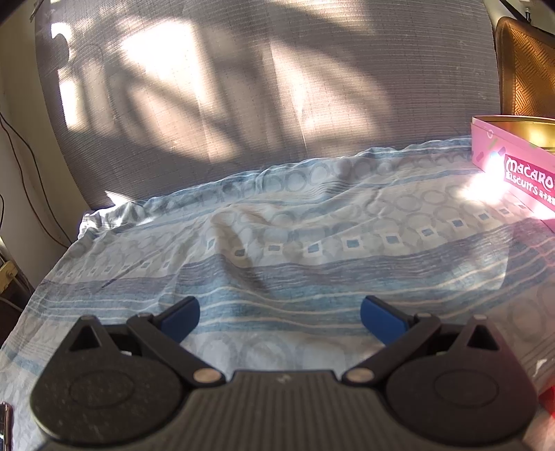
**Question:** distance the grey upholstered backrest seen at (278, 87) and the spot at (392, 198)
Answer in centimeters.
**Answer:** 20.7 centimeters

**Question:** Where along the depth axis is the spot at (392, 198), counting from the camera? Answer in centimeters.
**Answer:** 25.5 centimeters

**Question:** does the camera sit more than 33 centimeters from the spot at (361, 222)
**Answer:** nope

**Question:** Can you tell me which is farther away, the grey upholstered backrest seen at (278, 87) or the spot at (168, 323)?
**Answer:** the grey upholstered backrest seen at (278, 87)

